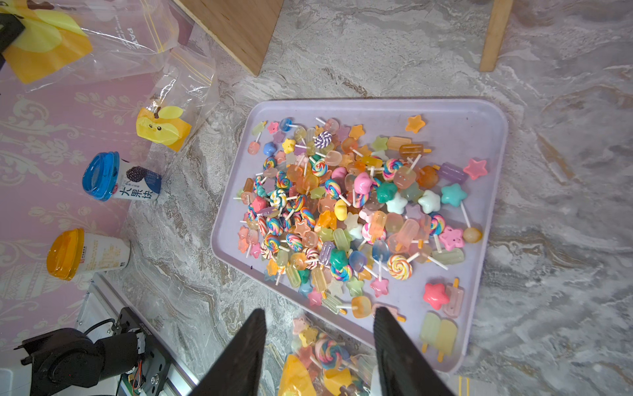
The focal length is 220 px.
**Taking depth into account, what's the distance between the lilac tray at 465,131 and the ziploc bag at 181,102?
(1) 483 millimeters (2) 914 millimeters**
(1)

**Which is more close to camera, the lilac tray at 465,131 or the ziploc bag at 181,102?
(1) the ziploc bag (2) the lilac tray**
(2)

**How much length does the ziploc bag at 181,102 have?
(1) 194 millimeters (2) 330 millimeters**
(1)

